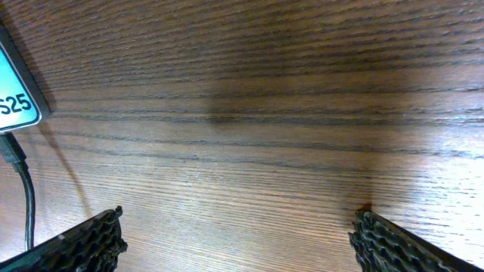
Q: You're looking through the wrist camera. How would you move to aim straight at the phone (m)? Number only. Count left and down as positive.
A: (0.122, -0.028)
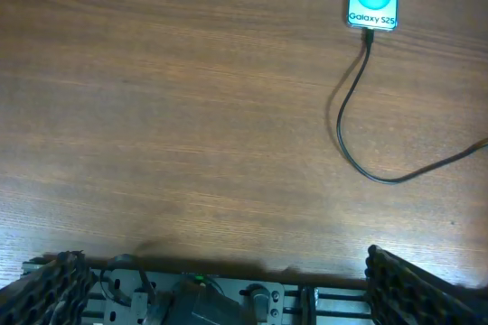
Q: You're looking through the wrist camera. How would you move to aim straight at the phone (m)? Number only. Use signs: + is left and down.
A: (-0.194, -0.081)
